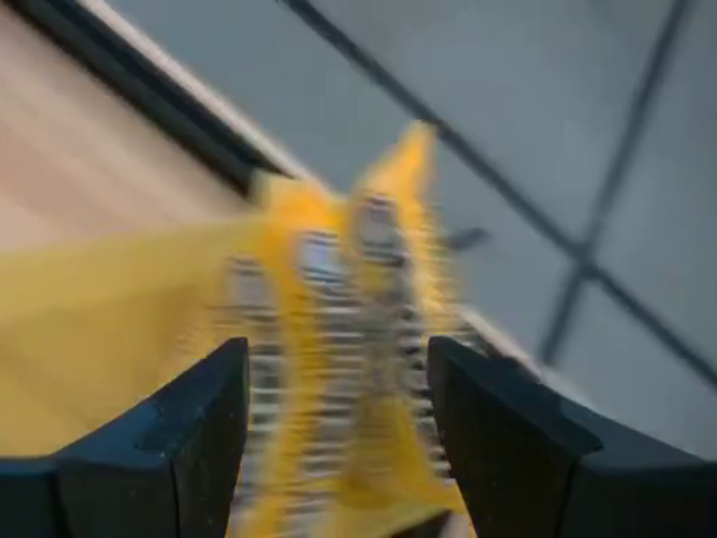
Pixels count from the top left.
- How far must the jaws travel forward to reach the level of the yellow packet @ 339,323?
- It's 4.4 cm.
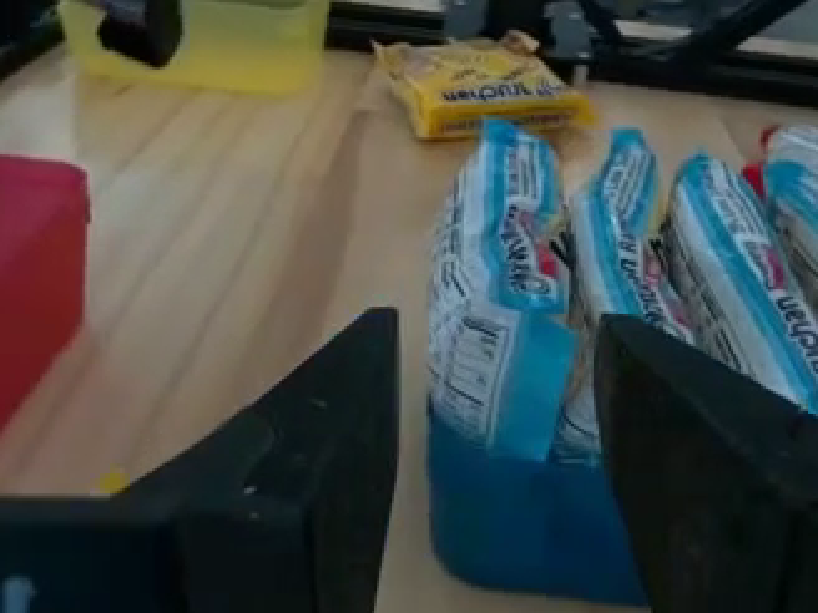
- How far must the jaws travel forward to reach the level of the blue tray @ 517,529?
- It's 9.1 cm.
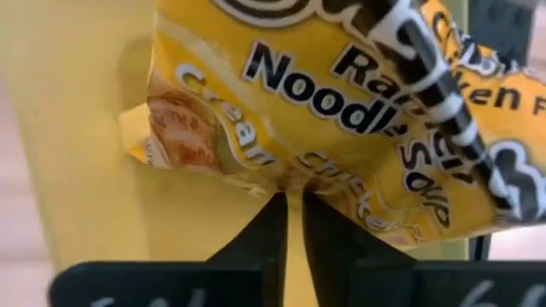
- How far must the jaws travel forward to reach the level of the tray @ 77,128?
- It's 2.5 cm.
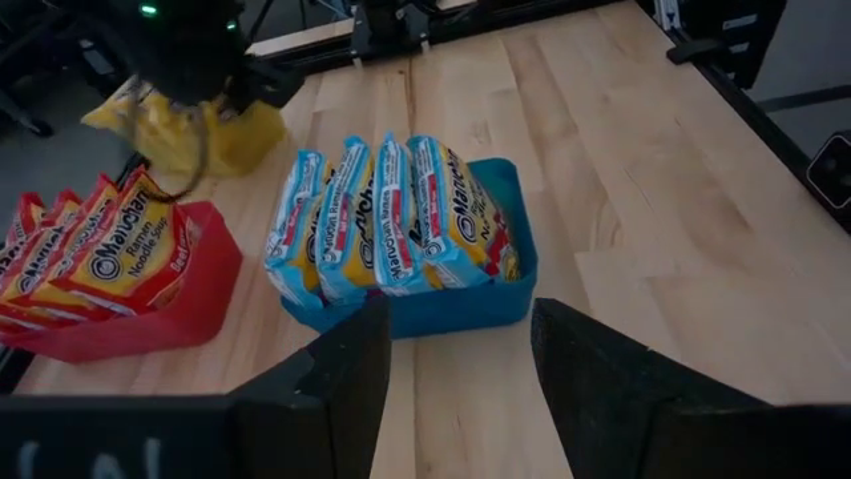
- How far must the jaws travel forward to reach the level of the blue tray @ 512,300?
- It's 17.4 cm.
